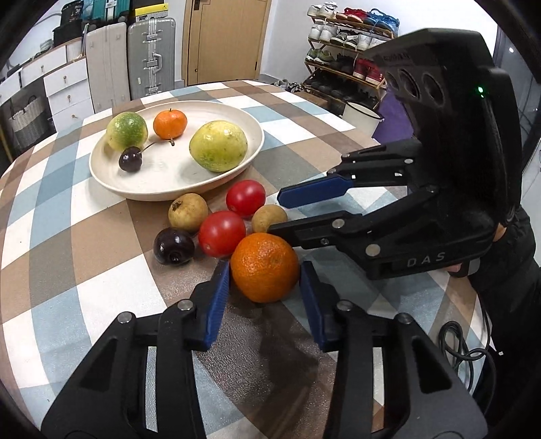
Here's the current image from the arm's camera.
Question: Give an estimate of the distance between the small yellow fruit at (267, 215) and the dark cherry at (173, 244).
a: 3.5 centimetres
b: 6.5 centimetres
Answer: b

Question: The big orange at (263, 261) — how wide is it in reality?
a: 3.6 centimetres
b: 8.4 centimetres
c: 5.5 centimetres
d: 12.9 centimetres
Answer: a

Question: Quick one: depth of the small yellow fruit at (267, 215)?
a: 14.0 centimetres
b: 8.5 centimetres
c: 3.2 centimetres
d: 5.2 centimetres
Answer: a

